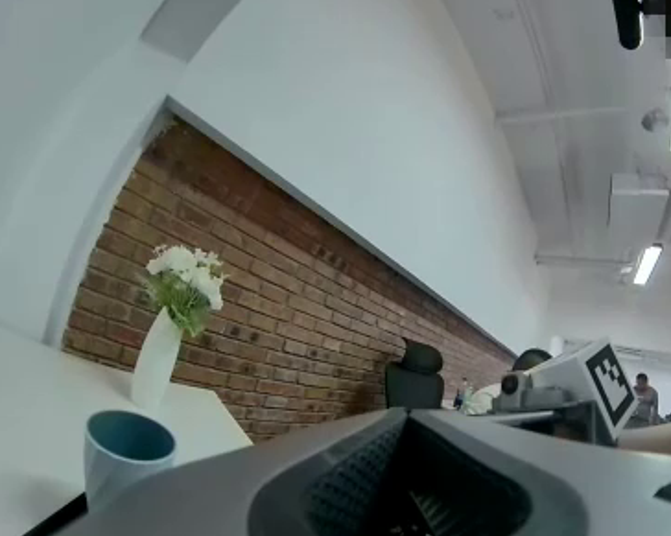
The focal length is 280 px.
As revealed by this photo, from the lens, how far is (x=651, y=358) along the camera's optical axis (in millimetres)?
2428

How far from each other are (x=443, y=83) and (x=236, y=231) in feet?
4.519

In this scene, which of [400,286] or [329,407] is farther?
[400,286]

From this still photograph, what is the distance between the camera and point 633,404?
0.389ft

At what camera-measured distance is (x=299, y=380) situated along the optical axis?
1112 mm

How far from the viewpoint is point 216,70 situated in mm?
691

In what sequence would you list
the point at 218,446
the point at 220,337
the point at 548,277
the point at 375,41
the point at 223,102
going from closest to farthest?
the point at 218,446 < the point at 223,102 < the point at 220,337 < the point at 375,41 < the point at 548,277

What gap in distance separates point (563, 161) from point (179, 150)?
2762mm

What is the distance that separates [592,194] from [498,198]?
1.337 meters

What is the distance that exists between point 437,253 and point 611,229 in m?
1.969

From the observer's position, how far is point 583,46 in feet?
3.593

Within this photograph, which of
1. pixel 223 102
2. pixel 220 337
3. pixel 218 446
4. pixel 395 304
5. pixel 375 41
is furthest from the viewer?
pixel 395 304

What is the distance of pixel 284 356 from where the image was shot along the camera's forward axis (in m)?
1.064

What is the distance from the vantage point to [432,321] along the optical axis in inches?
67.46

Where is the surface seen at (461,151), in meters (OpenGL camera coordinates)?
(0.754, 0.742, -1.541)

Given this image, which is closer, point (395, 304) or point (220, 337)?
point (220, 337)

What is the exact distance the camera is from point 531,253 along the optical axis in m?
2.856

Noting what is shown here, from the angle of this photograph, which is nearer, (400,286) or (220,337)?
(220,337)

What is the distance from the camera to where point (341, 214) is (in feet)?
3.383

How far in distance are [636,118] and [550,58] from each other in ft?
2.926

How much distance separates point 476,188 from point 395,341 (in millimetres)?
1175

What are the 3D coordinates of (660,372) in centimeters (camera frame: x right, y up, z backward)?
(493.3, -166.4, -228.1)

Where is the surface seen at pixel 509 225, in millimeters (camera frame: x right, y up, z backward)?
(1568, 412, -2197)
